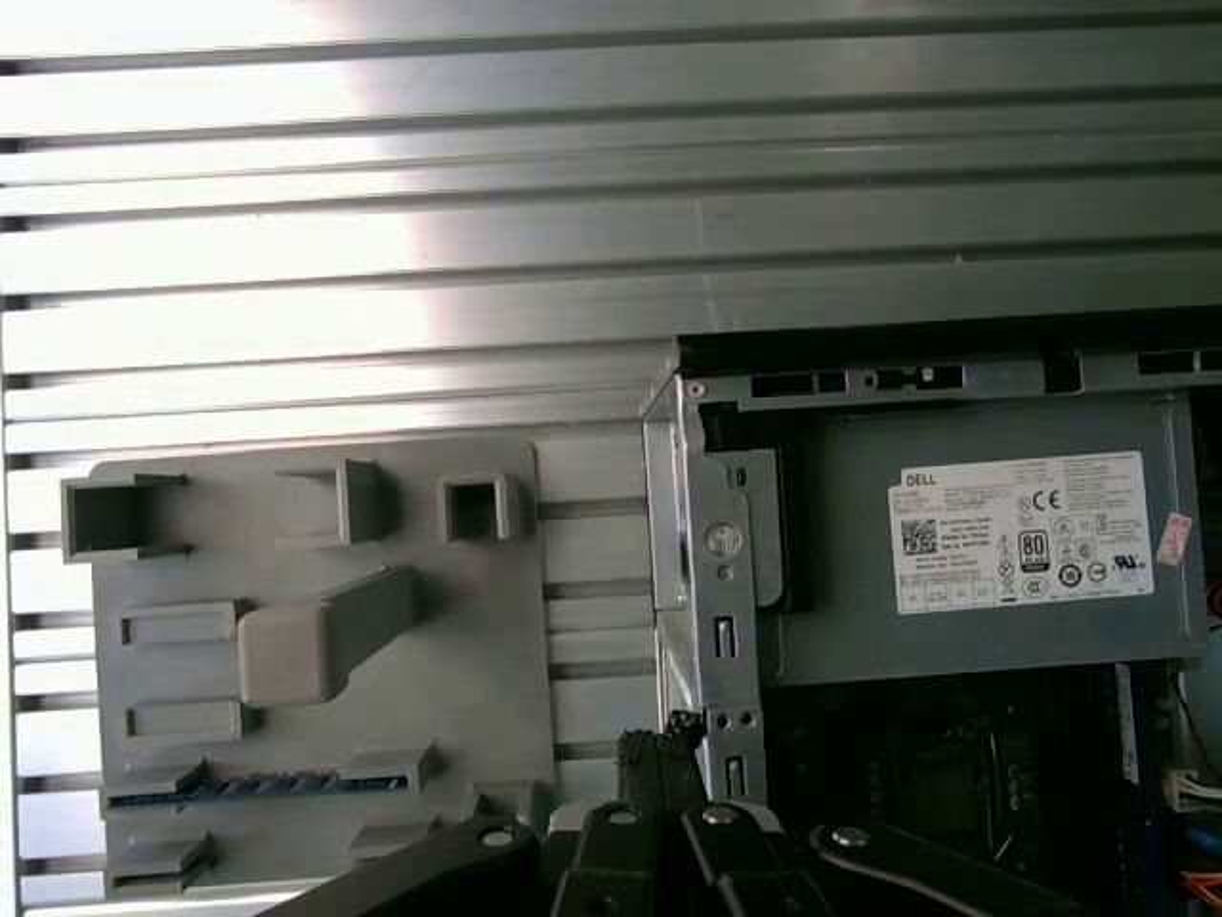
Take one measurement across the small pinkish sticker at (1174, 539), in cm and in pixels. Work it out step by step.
Physical size ≈ 1.5 cm
Endpoints: (1168, 563), (1182, 514)
Size in pixels = √((1182 - 1168)² + (563 - 514)²) = 51 px
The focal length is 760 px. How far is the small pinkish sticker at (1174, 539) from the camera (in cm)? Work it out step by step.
Depth = focal length × physical size / size in pixels = 760 × 1.5 / 51 = 22.4 cm
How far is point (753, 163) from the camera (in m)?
0.383
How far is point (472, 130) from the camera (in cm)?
38.2
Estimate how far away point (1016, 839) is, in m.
0.357
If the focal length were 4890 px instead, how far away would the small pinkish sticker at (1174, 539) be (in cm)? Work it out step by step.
Depth = focal length × physical size / size in pixels = 4890 × 1.5 / 51 = 143.8 cm
